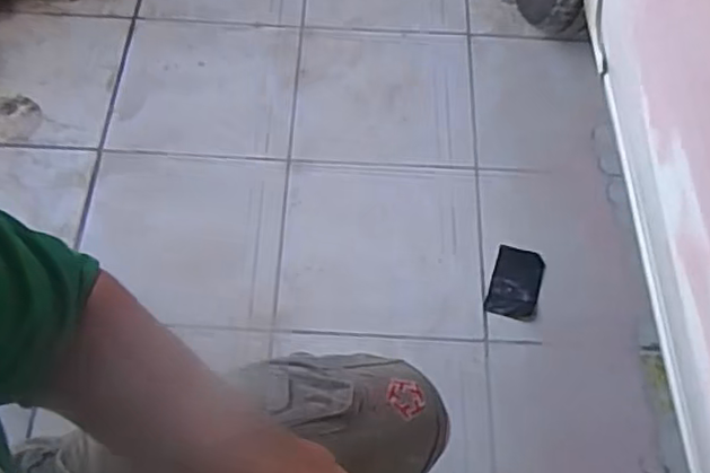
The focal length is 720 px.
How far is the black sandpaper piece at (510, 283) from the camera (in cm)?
105.8
